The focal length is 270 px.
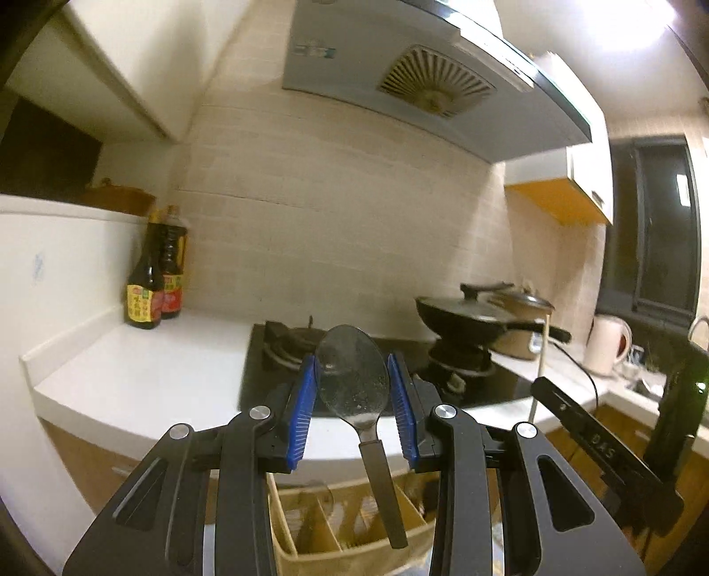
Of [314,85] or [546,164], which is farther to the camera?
[546,164]

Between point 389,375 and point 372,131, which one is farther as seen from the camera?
point 372,131

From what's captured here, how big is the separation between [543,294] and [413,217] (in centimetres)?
86.8

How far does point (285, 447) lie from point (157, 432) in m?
0.290

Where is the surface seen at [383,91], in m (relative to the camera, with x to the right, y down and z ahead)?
(0.092, -0.648, 0.696)

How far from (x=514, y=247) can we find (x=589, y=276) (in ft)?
1.719

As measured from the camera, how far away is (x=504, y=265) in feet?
3.442

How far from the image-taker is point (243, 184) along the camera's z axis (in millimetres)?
711

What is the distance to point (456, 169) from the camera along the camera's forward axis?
905 millimetres

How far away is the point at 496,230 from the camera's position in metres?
1.009

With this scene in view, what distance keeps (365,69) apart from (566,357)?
4.396 ft

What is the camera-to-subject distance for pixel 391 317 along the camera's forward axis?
0.928 meters

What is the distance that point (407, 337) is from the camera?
3.151 ft

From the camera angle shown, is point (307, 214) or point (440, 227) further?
point (440, 227)

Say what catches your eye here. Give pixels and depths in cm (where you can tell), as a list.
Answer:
- divided holder [336,527]
- spoon [352,380]: 12.3 cm

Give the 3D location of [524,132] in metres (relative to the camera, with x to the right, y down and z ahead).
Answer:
(0.552, -0.527, 0.646)

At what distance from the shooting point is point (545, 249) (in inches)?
44.48

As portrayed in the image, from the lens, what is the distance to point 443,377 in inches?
22.71
